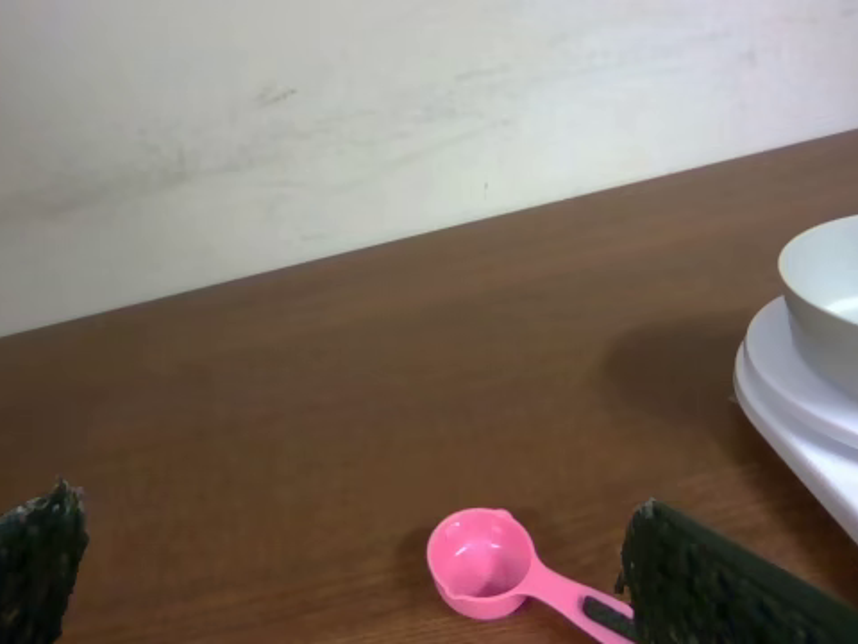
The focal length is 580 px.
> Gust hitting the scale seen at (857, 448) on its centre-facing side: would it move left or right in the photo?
right
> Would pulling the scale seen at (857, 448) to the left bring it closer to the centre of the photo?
yes
